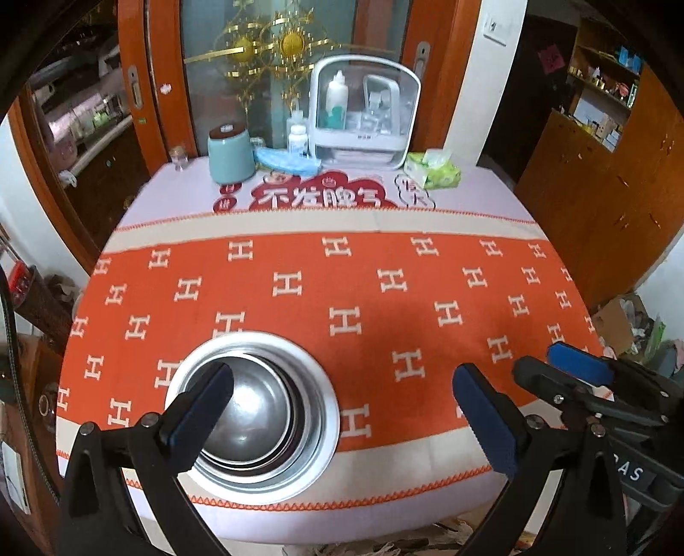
### Which sits further from the lens, the spot at (192, 235) or the spot at (235, 365)?
The spot at (192, 235).

### Estimate the camera's range to the spot at (461, 280). (Unit: centimetres) No need to be exact.
About 45 centimetres.

### What's the distance from my viewpoint to the spot at (426, 292) in centimetres? No need to be exact.
About 43 centimetres.

### Camera-to-spot at (387, 352) range in centimetres? No need to be exact.
About 36 centimetres.

### Which would the camera see as farther away: the spot at (459, 267) or the spot at (435, 457)?
The spot at (459, 267).

### Can you measure the spot at (459, 267) to the spot at (192, 235) in centimetres? No need to be exact.
About 53 centimetres.

